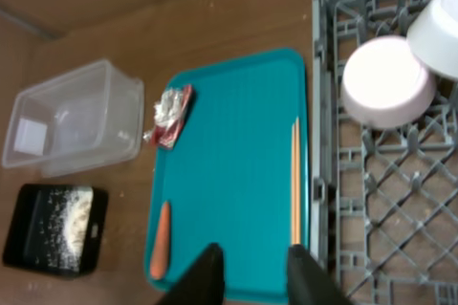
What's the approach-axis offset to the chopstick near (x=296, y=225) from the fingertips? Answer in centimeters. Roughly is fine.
30 cm
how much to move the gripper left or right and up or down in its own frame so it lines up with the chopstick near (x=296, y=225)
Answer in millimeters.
Right by 61 mm and down by 227 mm
